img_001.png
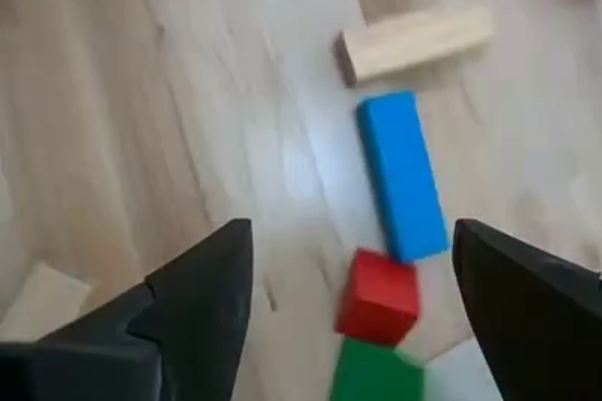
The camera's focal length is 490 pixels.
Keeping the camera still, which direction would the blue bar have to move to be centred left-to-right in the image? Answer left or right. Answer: left
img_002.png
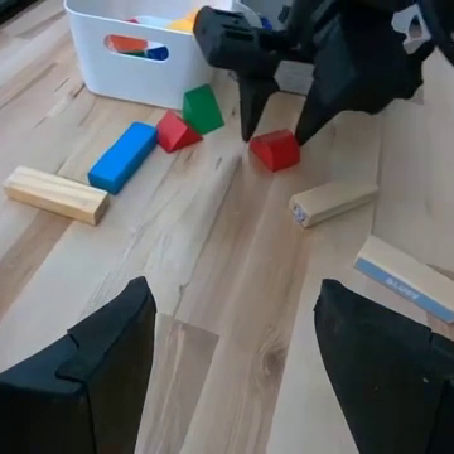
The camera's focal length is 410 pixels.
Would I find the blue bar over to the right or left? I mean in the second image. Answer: left
